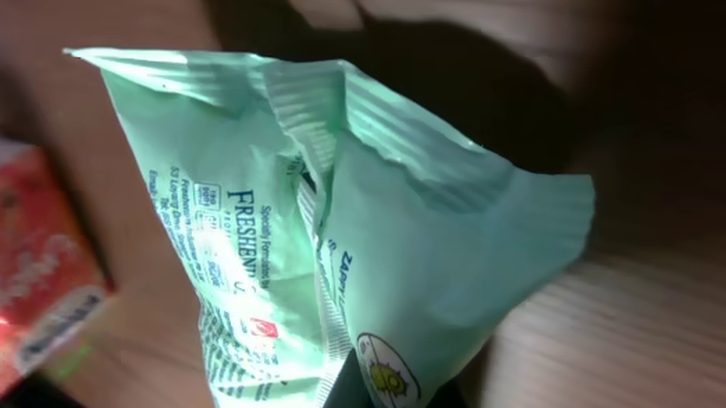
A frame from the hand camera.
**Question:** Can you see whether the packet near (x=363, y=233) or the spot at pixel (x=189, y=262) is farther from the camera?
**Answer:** The spot at pixel (x=189, y=262) sits farther back.

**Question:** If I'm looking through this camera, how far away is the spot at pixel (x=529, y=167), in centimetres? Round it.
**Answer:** I'd say 7 cm.

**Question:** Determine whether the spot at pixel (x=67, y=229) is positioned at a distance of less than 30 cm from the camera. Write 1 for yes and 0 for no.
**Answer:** 1

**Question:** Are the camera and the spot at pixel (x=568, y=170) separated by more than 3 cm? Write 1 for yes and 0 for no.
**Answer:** 1

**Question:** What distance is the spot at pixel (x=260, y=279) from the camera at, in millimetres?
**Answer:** Somewhere near 92 mm.

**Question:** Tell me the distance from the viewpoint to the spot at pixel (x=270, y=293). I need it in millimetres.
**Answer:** Around 93 mm.

